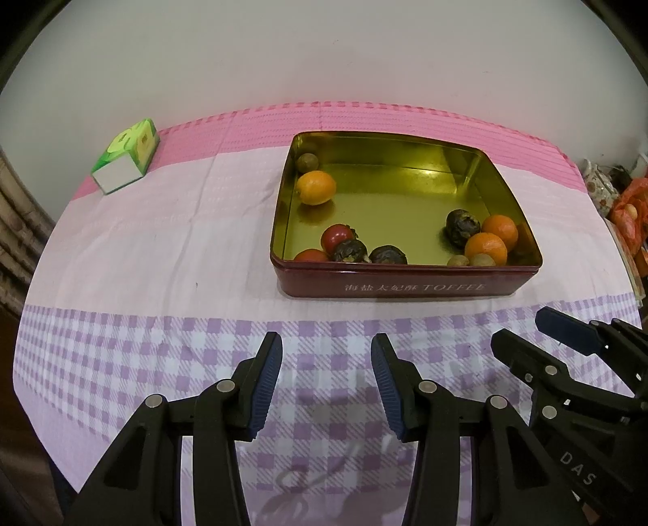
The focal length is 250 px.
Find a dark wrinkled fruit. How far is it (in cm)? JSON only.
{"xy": [388, 253], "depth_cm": 19.3}
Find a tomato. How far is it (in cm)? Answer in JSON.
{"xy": [338, 232], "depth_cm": 20.5}
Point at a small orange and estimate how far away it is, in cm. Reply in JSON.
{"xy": [484, 242], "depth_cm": 18.5}
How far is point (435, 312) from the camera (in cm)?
19.5
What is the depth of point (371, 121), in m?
0.356
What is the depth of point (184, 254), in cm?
22.9
